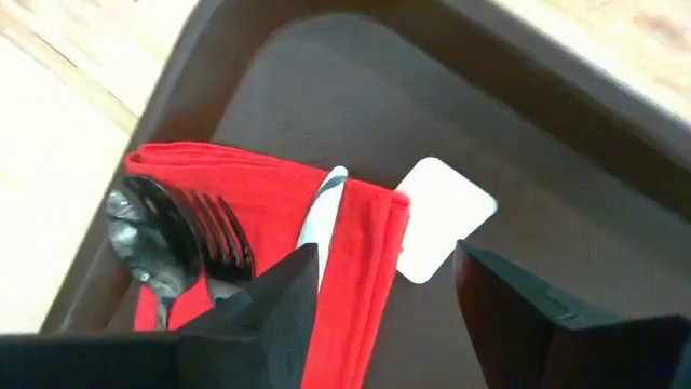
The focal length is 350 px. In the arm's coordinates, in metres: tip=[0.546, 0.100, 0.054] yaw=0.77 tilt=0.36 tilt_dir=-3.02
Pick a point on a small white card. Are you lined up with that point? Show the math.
Small white card: at (438, 220)
Going straight down, the gripper lands at: (404, 227)
Gap right in the picture ≈ 0.013 m
Gap up in the picture ≈ 0.001 m
Picture right, in the arm's axes = (cos(yaw), sin(yaw)) = (cos(0.77), sin(0.77)) = (0.718, 0.696)
Picture up, in the arm's axes = (-sin(yaw), cos(yaw)) = (-0.696, 0.718)
Move = gap right * picture right + gap up * picture up = 0.013 * (0.718, 0.696) + 0.001 * (-0.696, 0.718) = (0.009, 0.010) m
Target = tip + move = (0.546, 0.100) + (0.009, 0.010) = (0.555, 0.110) m
Length of the move = sqrt(0.009^2 + 0.010^2) = 0.013 m
Lined up (within 0.02 m)? 0.013 < 0.02, so yes
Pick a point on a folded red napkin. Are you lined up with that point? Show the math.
Folded red napkin: at (356, 259)
Going straight down, the gripper lands at: (404, 227)
Gap right in the picture ≈ -0.020 m
Gap up in the picture ≈ -0.016 m
Picture right, in the arm's axes = (cos(yaw), sin(yaw)) = (cos(0.77), sin(0.77)) = (0.718, 0.696)
Picture up, in the arm's axes = (-sin(yaw), cos(yaw)) = (-0.696, 0.718)
Move = gap right * picture right + gap up * picture up = -0.020 * (0.718, 0.696) + (-0.016) * (-0.696, 0.718) = (-0.003, -0.025) m
Target = tip + move = (0.546, 0.100) + (-0.003, -0.025) = (0.543, 0.075) m
Length of the move = sqrt((-0.003)^2 + (-0.025)^2) = 0.025 m
Lined up (within 0.02 m)? 0.025 >= 0.02, so no
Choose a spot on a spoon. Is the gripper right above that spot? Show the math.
Spoon: at (146, 233)
Going straight down, the gripper lands at: (404, 227)
Gap right in the picture ≈ -0.115 m
Gap up in the picture ≈ -0.008 m
Picture right, in the arm's axes = (cos(yaw), sin(yaw)) = (cos(0.77), sin(0.77)) = (0.718, 0.696)
Picture up, in the arm's axes = (-sin(yaw), cos(yaw)) = (-0.696, 0.718)
Move = gap right * picture right + gap up * picture up = -0.115 * (0.718, 0.696) + (-0.008) * (-0.696, 0.718) = (-0.077, -0.086) m
Target = tip + move = (0.546, 0.100) + (-0.077, -0.086) = (0.469, 0.014) m
Length of the move = sqrt((-0.077)^2 + (-0.086)^2) = 0.115 m
Lined up (within 0.02 m)? 0.115 >= 0.02, so no
